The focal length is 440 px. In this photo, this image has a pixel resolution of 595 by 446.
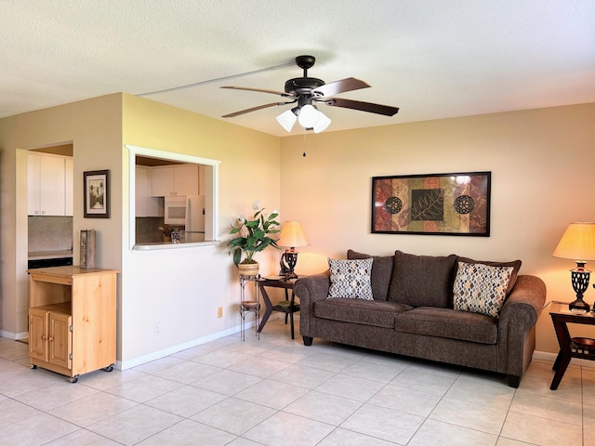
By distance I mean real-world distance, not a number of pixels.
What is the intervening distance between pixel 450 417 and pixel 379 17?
260 centimetres

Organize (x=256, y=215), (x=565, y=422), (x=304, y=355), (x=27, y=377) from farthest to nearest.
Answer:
(x=256, y=215) > (x=304, y=355) > (x=27, y=377) > (x=565, y=422)

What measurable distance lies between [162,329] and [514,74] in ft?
12.4

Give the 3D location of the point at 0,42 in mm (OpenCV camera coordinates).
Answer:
(-1866, -1136, 2740)

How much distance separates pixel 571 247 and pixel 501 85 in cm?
149

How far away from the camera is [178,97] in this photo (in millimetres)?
3994

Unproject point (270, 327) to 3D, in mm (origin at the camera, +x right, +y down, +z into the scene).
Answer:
(-341, 1301, 5426)

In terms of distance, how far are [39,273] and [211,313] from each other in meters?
1.74

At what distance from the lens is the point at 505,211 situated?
445 centimetres

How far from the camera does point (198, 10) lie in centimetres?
232

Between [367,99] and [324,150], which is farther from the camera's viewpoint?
[324,150]

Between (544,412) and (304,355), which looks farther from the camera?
(304,355)

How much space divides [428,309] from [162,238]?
413 centimetres

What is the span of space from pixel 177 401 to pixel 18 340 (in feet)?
8.62

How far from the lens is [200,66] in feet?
10.5

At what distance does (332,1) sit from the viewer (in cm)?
221

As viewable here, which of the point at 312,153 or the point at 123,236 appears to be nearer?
the point at 123,236

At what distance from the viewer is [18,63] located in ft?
10.2

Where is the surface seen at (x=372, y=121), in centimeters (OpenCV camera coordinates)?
(84, -114, 490)

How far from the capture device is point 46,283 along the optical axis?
4.08m

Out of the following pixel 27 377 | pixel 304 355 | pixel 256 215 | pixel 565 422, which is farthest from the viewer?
pixel 256 215

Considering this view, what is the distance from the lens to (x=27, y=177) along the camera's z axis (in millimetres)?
4945

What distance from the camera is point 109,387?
3473 millimetres
